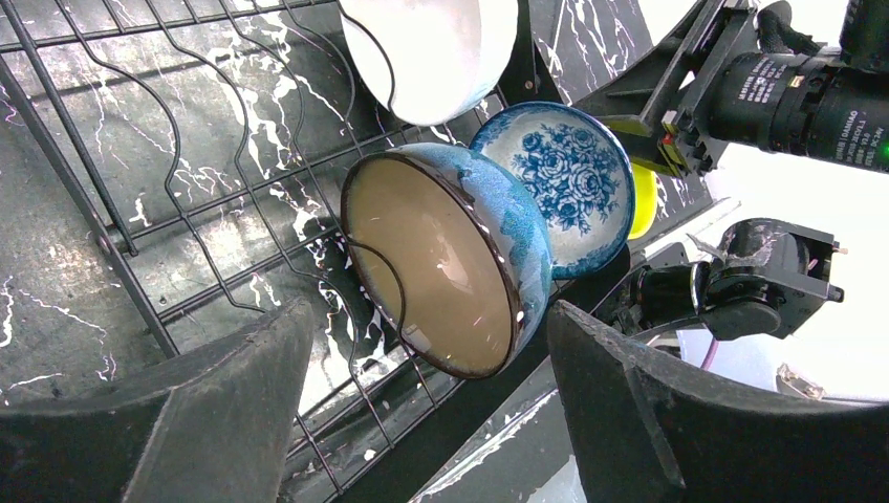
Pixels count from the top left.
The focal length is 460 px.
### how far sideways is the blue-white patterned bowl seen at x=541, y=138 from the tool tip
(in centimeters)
right: 7.6

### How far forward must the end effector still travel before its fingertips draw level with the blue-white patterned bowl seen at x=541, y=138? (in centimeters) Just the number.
18.5

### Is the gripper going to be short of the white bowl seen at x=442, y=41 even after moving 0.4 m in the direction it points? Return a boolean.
false

